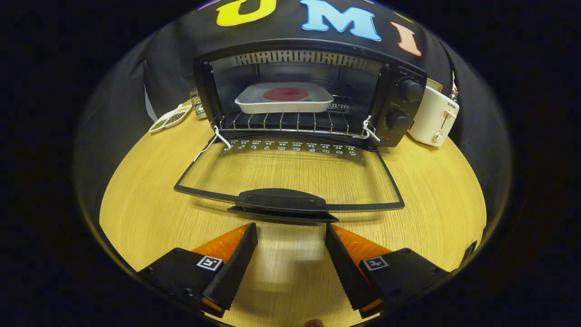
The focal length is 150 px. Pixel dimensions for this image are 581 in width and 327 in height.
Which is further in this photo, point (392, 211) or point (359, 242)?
point (392, 211)

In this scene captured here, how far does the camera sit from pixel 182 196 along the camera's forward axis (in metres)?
0.180

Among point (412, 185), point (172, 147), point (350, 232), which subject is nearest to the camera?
point (350, 232)

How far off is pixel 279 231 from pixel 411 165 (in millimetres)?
255

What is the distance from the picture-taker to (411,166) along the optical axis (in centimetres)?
20.4

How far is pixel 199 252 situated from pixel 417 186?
0.980ft

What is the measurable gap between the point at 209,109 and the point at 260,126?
0.321 feet

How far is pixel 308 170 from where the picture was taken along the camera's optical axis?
205 mm

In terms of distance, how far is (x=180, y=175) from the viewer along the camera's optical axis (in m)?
0.209

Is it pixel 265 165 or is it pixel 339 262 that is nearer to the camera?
pixel 339 262

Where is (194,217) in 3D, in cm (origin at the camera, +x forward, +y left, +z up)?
(15.8, 14.3, -8.3)

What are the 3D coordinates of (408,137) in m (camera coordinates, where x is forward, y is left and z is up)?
(0.266, -0.276, 0.078)

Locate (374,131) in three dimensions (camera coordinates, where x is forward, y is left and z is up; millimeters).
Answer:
(195, -123, 62)

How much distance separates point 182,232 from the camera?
0.456 feet

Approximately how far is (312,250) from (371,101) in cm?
23.9

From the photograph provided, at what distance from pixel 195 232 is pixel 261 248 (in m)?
0.097

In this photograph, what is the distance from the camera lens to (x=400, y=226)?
0.141 m

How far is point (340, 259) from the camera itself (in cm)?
8.7

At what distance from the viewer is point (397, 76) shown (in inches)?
4.52

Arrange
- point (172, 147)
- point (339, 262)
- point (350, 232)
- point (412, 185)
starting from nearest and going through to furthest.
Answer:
1. point (339, 262)
2. point (350, 232)
3. point (412, 185)
4. point (172, 147)

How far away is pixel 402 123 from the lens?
0.164m

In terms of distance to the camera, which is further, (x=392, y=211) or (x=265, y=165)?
(x=265, y=165)

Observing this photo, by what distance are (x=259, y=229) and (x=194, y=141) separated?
10.58 inches
